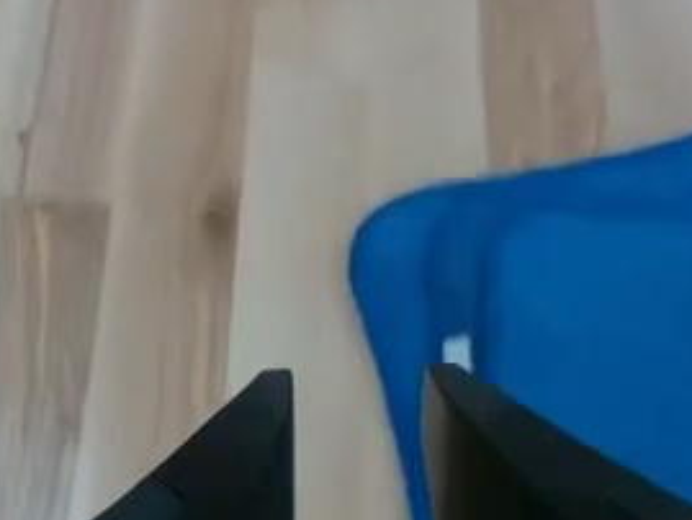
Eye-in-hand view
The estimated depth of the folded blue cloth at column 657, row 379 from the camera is 11in.
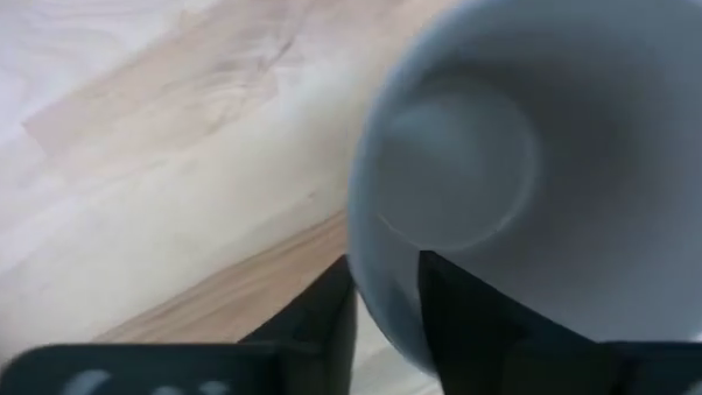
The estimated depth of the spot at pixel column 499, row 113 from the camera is 6in.
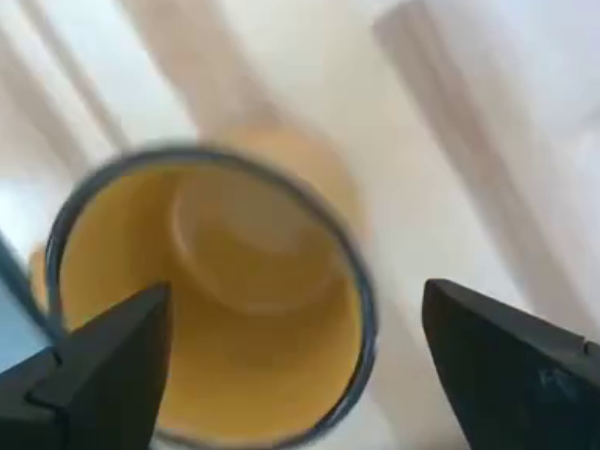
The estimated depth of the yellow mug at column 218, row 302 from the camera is 10in.
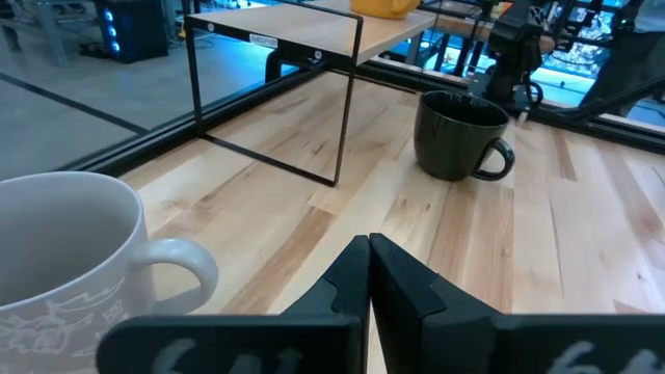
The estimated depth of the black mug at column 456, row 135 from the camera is 15in.
